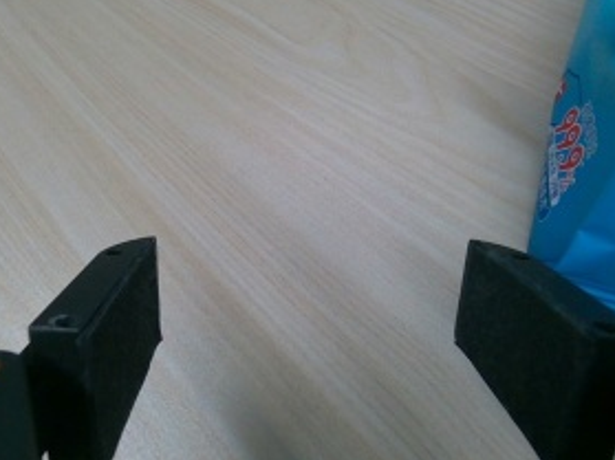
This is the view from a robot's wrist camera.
Query: What's the length of the vector from the point at (422,20) to the point at (406,359)? Use centimeters. No need to be exact.
Result: 15 centimetres
Query: Estimate the distance between the camera and the point at (598,241). Use centimeters. No need to be exact.
Result: 11 centimetres
Query: The point at (120,337) — depth? Use centimeters. No need to be exact.
Result: 7 centimetres
Query: Which of the point at (422,20) or the point at (309,282) is the shorter distance from the camera?
Result: the point at (309,282)
